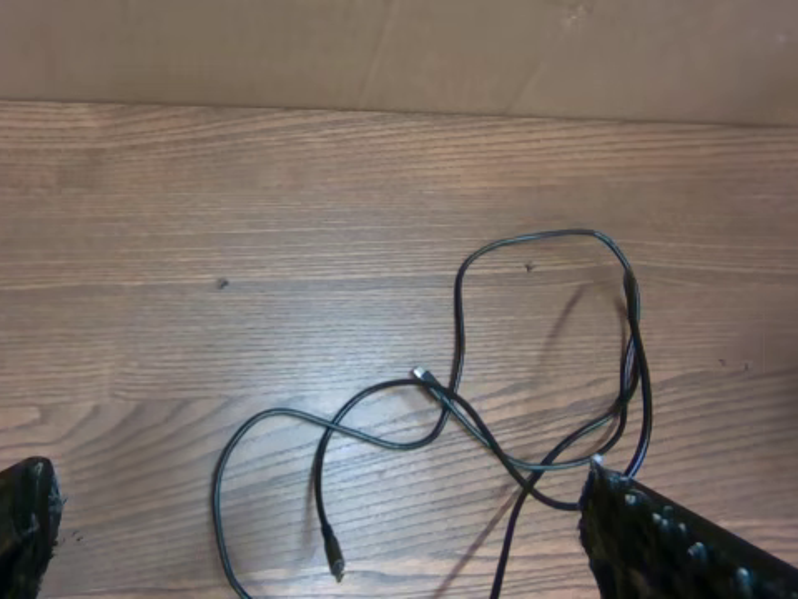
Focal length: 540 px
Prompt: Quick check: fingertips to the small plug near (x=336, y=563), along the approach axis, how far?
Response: The small plug near (x=336, y=563) is 18.7 cm ahead.

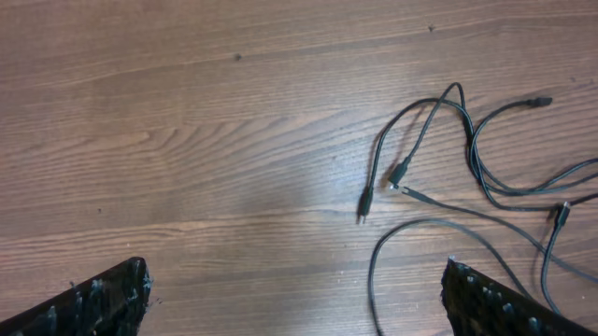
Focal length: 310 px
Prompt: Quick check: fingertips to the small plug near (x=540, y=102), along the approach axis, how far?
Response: The small plug near (x=540, y=102) is 31.8 cm ahead.

